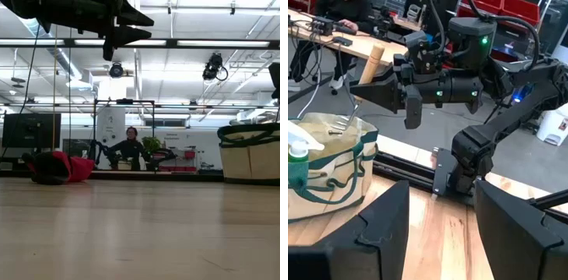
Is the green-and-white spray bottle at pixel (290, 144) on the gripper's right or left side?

left

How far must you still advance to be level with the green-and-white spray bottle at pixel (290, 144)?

about 27.7 cm

